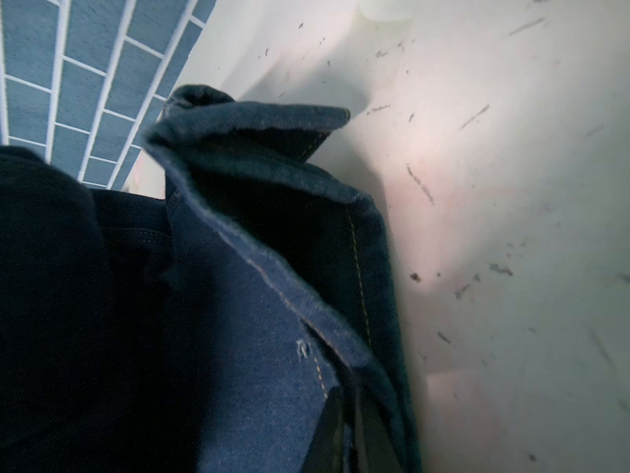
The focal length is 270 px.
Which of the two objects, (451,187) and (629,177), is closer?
(629,177)

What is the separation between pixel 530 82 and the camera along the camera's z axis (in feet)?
0.230

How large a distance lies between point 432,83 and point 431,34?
18 millimetres

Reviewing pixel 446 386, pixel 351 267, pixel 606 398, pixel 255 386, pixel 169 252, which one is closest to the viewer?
pixel 606 398

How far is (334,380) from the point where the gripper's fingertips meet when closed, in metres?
0.008

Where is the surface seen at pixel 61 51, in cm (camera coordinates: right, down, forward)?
(-26.4, -18.1, 32.1)

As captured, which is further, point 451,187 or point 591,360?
point 451,187

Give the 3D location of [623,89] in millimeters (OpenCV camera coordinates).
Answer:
(73, -33, 56)

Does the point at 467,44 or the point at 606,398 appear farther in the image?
the point at 467,44

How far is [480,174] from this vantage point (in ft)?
0.254

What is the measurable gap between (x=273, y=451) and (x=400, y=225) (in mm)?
105

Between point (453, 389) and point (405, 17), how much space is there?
127mm

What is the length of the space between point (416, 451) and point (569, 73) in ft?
0.366

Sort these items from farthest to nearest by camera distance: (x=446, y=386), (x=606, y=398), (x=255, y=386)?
(x=255, y=386)
(x=446, y=386)
(x=606, y=398)

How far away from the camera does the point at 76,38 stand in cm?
30.8

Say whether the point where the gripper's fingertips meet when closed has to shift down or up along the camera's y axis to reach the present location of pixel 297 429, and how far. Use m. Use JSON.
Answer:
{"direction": "down", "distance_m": 0.020}

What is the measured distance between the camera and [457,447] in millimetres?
74

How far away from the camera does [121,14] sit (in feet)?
0.955

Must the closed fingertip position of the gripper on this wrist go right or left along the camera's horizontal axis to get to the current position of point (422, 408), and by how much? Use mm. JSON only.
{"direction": "right", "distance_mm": 26}

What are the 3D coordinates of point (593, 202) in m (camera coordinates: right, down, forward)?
(0.068, -0.008, 0.058)

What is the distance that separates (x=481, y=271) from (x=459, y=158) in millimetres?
35

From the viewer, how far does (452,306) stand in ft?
0.260

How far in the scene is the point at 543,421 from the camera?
0.197ft

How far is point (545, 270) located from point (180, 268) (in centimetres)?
18.8

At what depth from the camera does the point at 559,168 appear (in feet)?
0.207

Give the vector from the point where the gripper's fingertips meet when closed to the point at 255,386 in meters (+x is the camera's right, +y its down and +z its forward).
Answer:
(-0.037, 0.012, 0.034)

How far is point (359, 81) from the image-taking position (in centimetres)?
11.7
